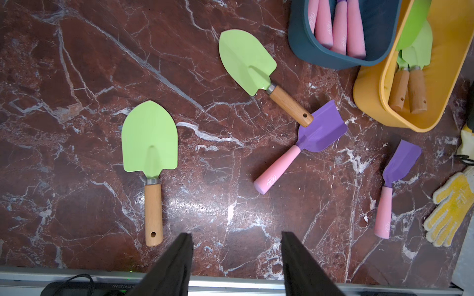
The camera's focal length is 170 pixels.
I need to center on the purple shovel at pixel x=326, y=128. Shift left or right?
right

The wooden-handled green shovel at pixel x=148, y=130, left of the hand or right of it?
left

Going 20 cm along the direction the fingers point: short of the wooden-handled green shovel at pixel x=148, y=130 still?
Nope

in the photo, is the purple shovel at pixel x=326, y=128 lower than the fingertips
Nope

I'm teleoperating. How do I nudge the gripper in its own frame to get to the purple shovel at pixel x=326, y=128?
Right: 17.1 cm / down: 2.4 cm / forward: 23.2 cm

